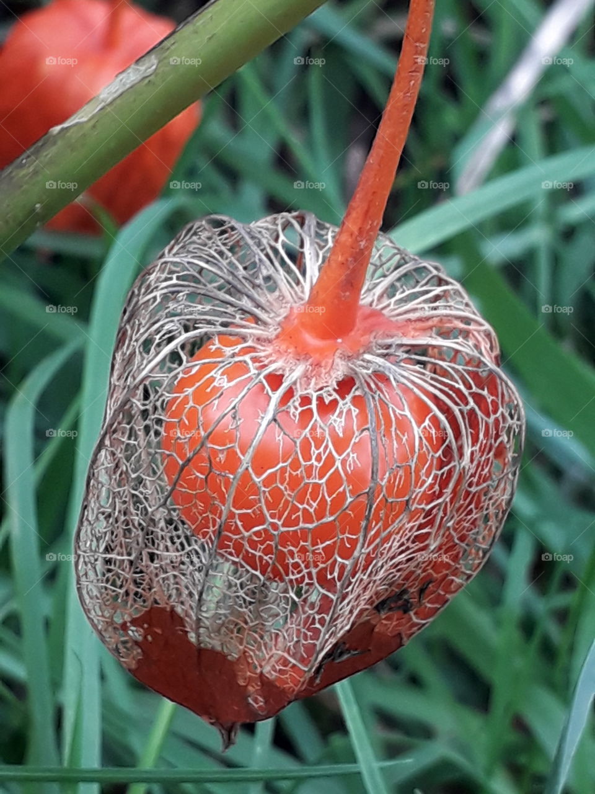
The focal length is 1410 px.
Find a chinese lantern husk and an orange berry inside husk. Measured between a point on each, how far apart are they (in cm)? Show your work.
Chinese lantern husk: at (322, 518), depth: about 12.3 cm
Orange berry inside husk: at (294, 466), depth: about 12.2 cm
Difference in the image plane: about 0.5 cm
Depth difference = 12.3 - 12.2 = 0.1 cm
Distance = sqrt(difference in the image plane^2 + depth difference^2) = sqrt(0.5^2 + 0.1^2) = 0.5 cm
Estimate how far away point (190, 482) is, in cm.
12.5
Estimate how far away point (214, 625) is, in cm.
13.1
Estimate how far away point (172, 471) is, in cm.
12.7
